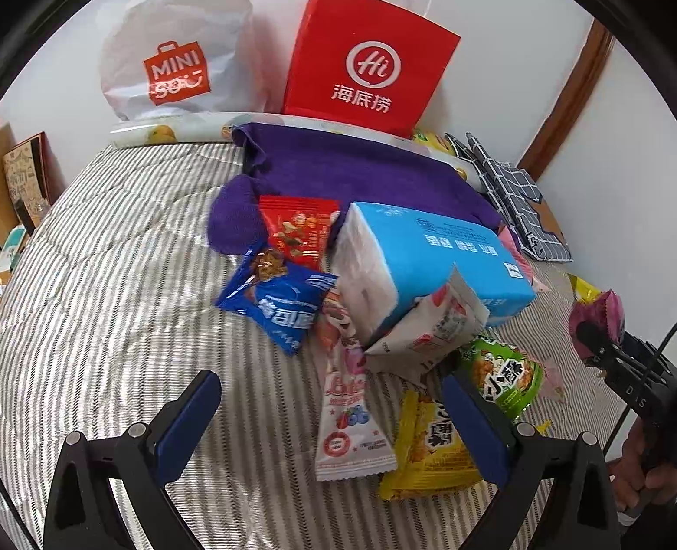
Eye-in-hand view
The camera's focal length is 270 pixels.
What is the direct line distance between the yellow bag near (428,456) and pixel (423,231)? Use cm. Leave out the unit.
13.5
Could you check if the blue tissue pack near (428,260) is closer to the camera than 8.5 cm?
No.
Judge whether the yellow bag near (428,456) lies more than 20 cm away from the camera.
No.
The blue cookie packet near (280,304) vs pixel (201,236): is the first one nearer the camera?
Yes.
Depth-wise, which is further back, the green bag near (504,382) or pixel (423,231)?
pixel (423,231)
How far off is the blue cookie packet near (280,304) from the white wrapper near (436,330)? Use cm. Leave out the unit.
8.4
